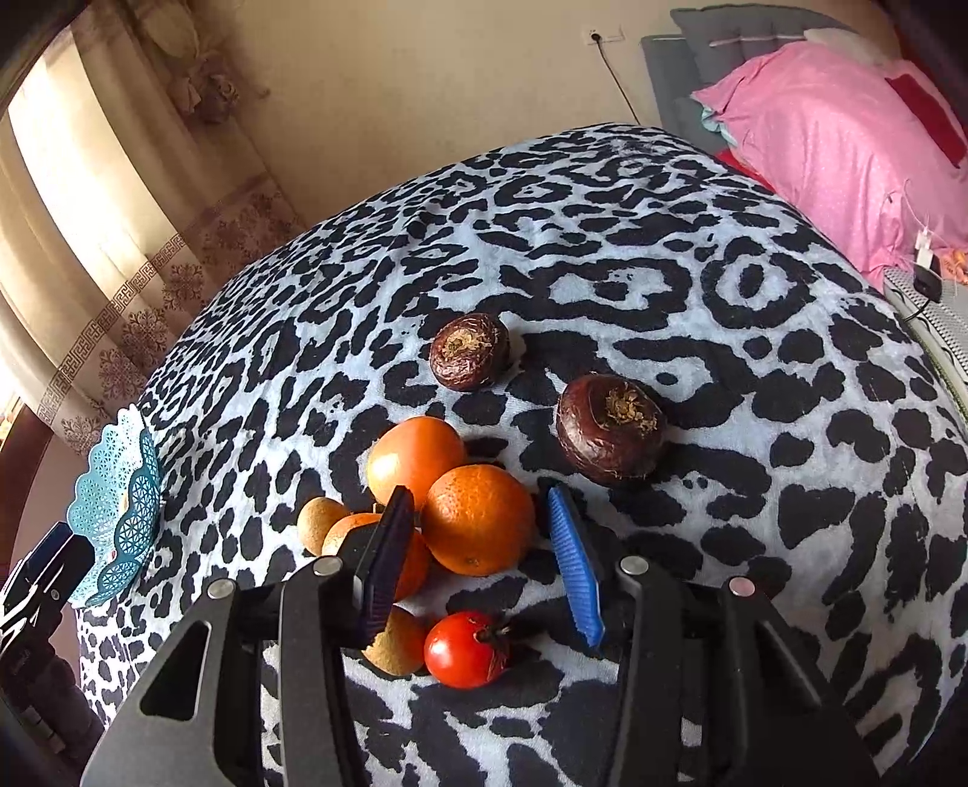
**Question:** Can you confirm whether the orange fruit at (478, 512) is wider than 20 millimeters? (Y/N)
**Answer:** Y

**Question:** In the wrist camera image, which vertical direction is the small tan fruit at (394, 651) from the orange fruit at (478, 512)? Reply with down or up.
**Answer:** down

